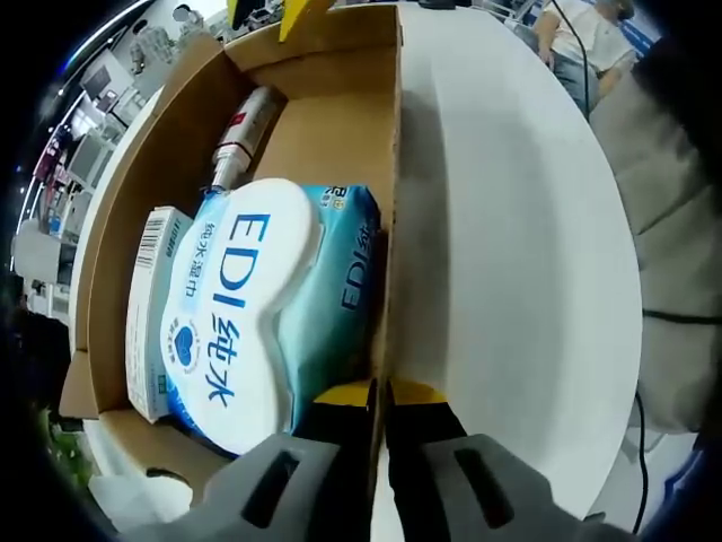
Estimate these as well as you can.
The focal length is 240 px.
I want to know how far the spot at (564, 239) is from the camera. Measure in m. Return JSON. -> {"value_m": 0.124}
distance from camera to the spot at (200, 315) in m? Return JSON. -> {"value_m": 0.074}
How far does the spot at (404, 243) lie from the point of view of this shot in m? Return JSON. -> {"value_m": 0.136}
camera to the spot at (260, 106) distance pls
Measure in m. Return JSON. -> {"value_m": 0.151}
